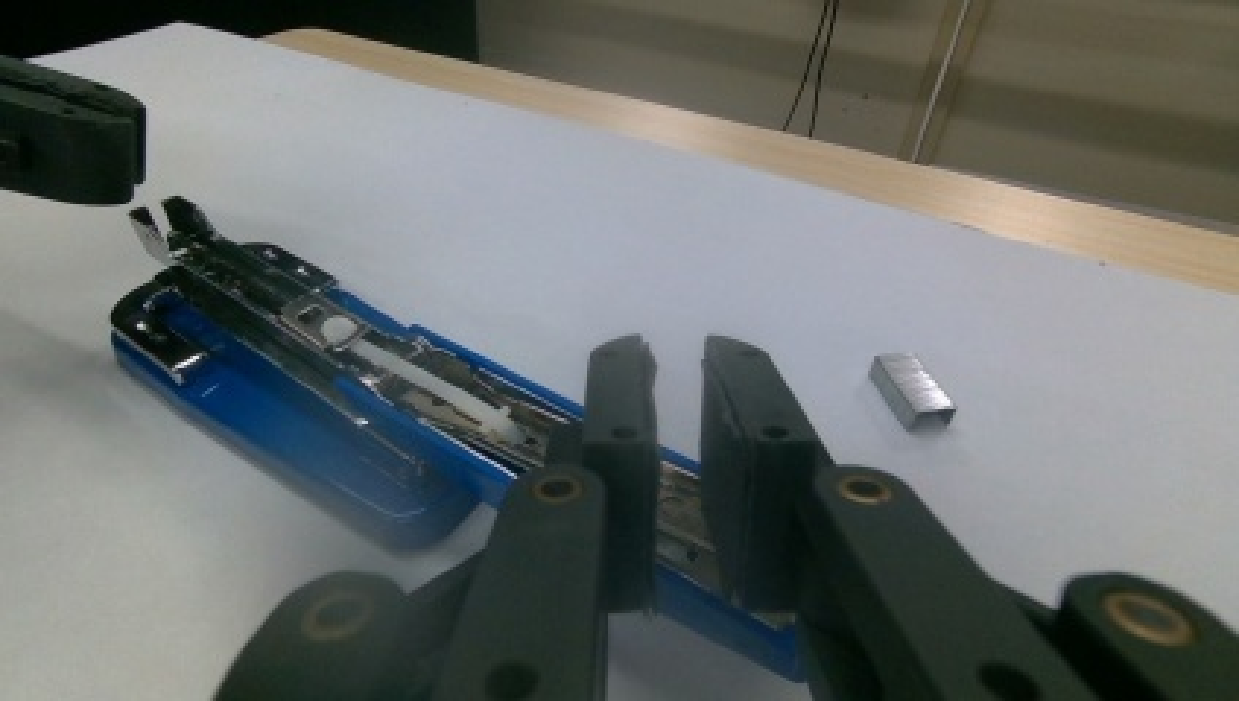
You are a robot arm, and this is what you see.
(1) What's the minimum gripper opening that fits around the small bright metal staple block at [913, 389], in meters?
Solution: Roughly 0.015 m.
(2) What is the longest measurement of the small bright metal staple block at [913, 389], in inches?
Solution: Probably 1.0 in.
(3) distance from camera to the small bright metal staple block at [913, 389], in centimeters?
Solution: Roughly 17.9 cm.
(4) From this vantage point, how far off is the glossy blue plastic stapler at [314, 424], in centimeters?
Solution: Estimated at 15.9 cm.
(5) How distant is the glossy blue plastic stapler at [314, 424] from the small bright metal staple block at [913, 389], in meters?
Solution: Approximately 0.161 m.
